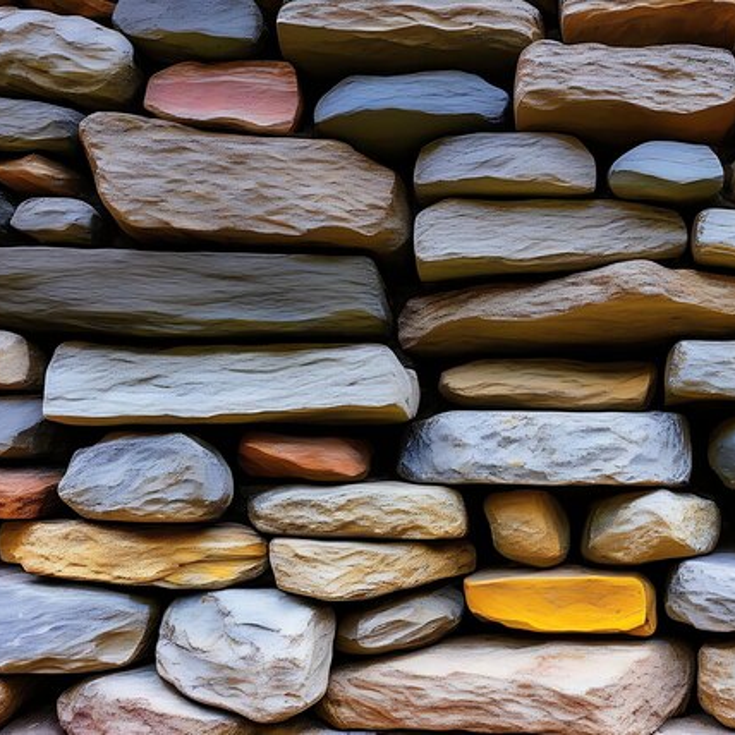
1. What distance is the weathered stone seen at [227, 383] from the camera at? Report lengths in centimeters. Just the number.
83.9
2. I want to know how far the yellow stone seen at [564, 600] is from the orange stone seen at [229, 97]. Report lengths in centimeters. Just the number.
67.3
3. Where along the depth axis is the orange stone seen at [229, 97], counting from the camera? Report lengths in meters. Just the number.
0.877
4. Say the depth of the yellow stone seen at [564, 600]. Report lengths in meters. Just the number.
0.826
